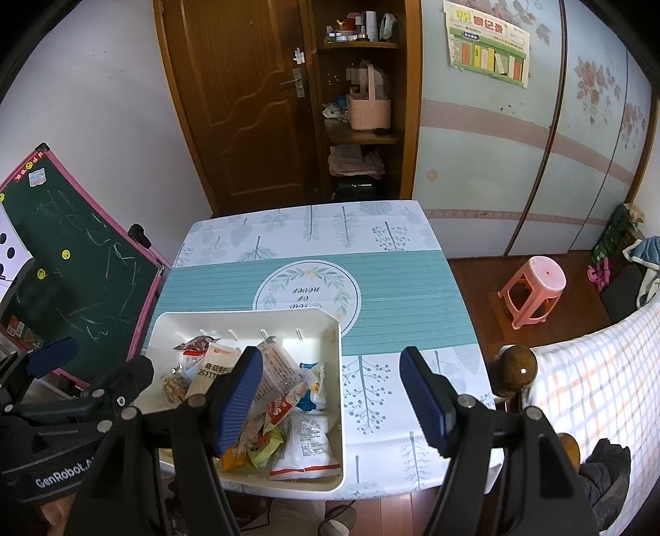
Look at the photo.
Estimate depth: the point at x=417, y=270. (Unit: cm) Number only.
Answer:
48.9
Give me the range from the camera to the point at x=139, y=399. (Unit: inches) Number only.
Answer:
10.7
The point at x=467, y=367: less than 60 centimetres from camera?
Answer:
yes
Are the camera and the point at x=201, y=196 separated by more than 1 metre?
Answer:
yes
